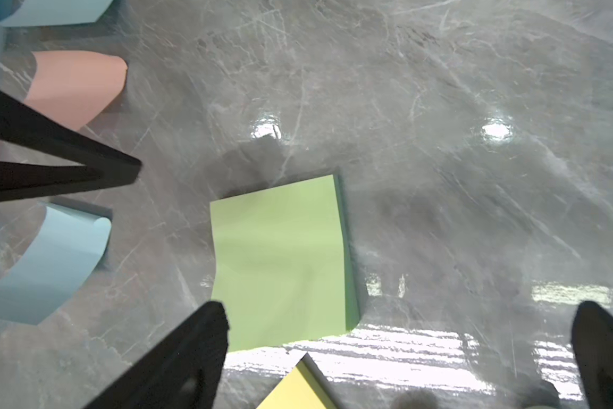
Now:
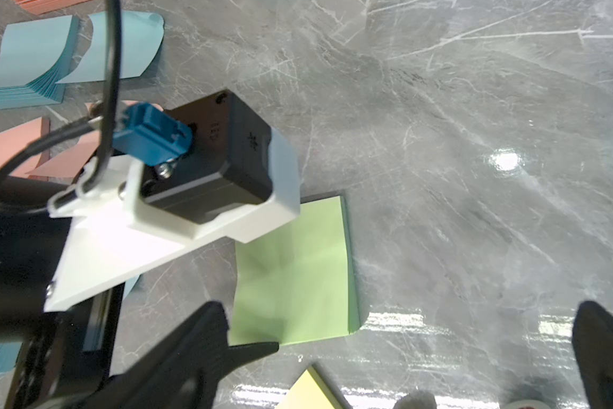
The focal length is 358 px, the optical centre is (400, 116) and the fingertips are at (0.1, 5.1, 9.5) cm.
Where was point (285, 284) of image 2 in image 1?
[272, 272]
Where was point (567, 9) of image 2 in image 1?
out of view
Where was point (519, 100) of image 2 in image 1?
[549, 69]
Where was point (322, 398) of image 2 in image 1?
[312, 395]
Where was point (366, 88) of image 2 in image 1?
[367, 47]
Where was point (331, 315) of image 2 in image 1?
[325, 310]
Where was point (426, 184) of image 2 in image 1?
[436, 163]
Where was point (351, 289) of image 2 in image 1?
[348, 280]
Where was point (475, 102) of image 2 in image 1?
[496, 70]
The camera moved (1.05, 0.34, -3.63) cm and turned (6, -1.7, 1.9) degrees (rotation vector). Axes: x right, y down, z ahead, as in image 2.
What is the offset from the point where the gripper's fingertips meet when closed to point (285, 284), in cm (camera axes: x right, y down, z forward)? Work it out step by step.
In image 1: (272, 272)
Lens distortion: small
Without the rotation = (272, 272) rotated by (-6, 1.7, -1.9) degrees = (283, 321)
Parallax in y = 321 − 284 = 37 px
Pixels from centre = 321 − 116 = 205 px
Depth = (focal length × move down − pixels from centre × move ahead) ÷ parallax = (358 × 0.34 − 205 × (-3.63)) ÷ 37 = (121.72 − (-744.15)) ÷ 37 = 865.87 ÷ 37 = 23.4 cm
Right of the camera ≈ -7.5 cm
Down from the camera ≈ 10.3 cm
Offset = (right, down, depth) − fingertips = (-7.5, 10.3, 23.4) − (0.1, 5.1, 9.5) = (-7.6, 5.2, 13.9) cm
Between the fingers? no
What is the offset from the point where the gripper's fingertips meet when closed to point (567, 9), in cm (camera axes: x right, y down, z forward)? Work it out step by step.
In image 1: out of view, so can't triangulate
Estimated depth ≈ 24.4 cm
Right of the camera ≈ 11.4 cm
Down from the camera ≈ -6.8 cm
Offset = (right, down, depth) − fingertips = (11.4, -6.8, 24.4) − (0.1, 5.1, 9.5) = (11.3, -11.9, 14.9) cm
Between the fingers? no
